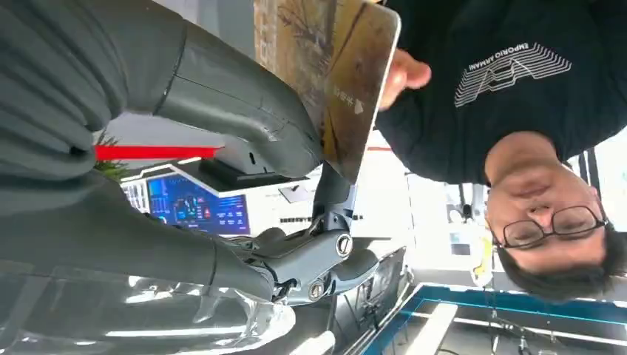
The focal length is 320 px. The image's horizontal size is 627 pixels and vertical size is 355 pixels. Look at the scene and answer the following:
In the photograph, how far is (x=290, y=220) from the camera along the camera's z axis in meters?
6.53

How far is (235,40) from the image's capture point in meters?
1.31

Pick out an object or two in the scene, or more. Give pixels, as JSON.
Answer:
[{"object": "card", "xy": [333, 80]}]

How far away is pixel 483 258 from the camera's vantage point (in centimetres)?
161.9

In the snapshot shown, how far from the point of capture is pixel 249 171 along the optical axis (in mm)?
1224
